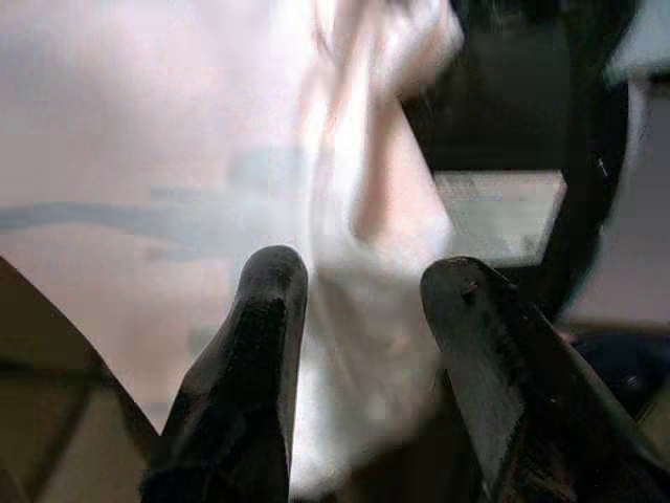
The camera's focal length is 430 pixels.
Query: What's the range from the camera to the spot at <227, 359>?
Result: About 64 mm
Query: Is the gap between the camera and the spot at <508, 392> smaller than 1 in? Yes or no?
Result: No
